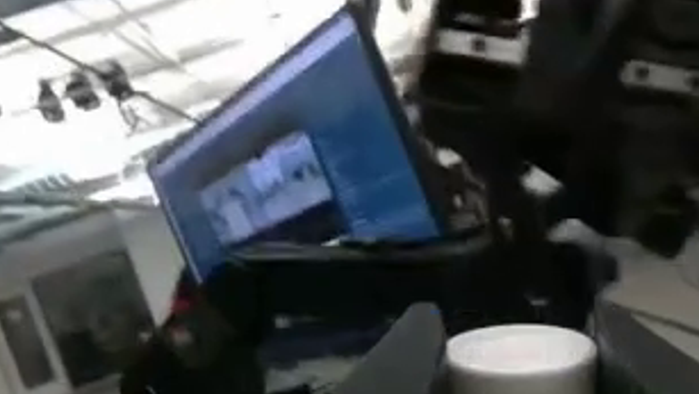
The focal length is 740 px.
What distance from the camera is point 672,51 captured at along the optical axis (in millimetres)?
247

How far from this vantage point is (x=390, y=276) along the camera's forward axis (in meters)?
0.408

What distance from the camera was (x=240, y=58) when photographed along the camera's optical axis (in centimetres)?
507.7

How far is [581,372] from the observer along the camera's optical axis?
0.094 meters

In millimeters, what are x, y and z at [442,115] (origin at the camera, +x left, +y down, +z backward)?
(-36, -31, -275)

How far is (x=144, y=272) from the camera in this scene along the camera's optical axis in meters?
5.517

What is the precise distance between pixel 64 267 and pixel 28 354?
0.632 m

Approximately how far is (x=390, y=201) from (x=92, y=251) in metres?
4.941

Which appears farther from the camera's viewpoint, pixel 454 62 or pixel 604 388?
pixel 454 62

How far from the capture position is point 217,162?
1209 mm

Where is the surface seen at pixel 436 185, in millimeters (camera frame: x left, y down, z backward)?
(-105, -13, -875)

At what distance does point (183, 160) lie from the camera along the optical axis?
1.293 m

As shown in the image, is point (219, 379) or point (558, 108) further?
point (219, 379)

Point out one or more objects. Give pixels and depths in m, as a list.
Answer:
- white cap (517, 372): 0.093 m

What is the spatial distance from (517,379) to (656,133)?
7.37 inches

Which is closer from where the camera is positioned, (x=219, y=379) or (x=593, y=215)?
(x=593, y=215)

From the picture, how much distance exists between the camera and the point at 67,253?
545.9 centimetres

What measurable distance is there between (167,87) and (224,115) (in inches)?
162.19
